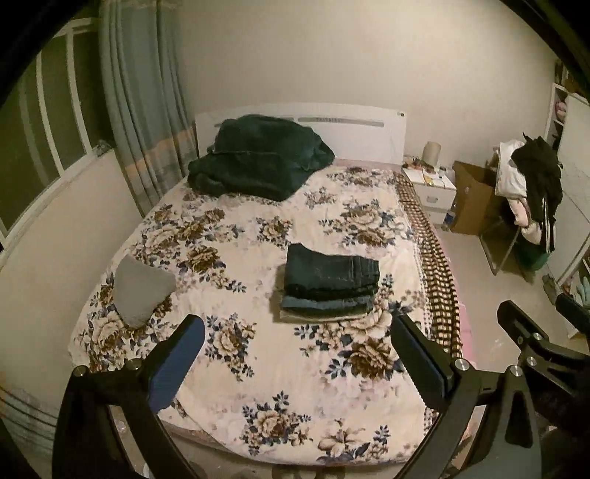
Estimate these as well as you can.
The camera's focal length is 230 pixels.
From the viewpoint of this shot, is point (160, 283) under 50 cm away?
No
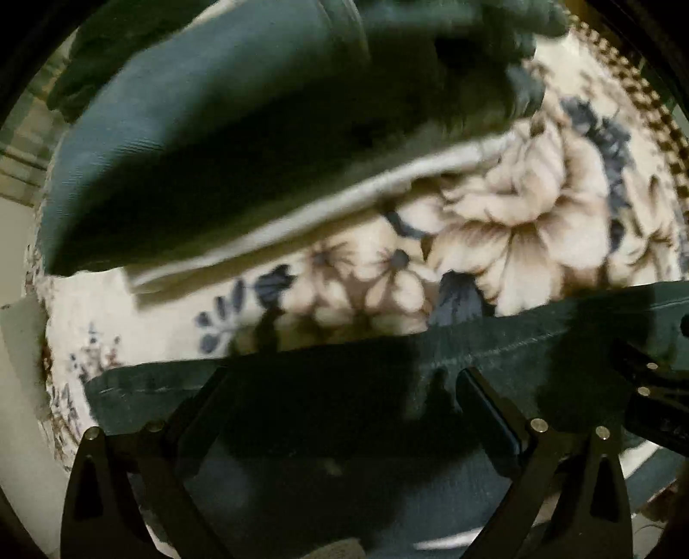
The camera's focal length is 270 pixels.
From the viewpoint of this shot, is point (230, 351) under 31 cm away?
Yes
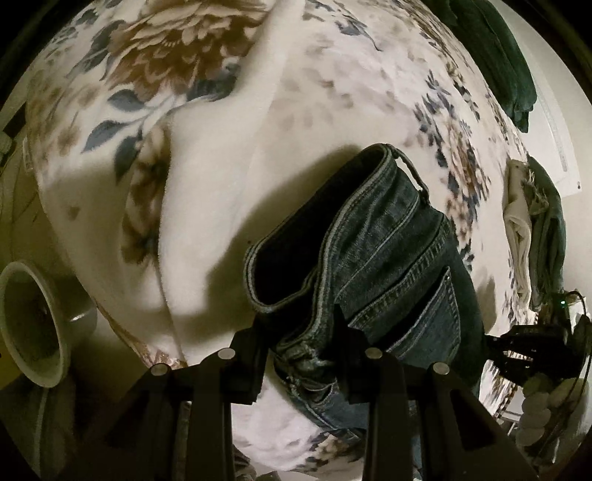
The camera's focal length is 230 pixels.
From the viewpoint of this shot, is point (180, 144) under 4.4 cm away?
No
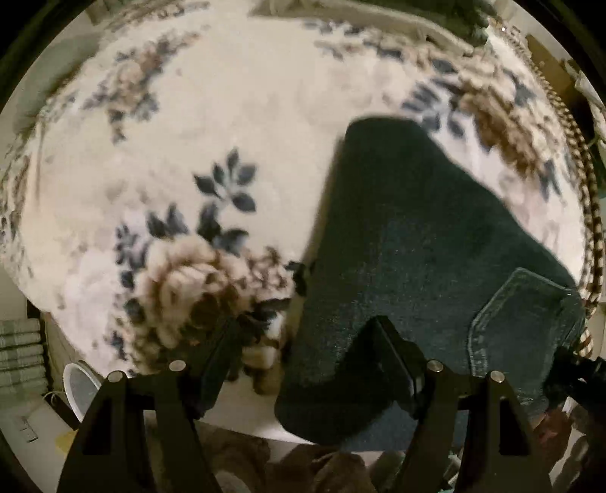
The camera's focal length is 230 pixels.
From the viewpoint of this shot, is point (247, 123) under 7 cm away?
No
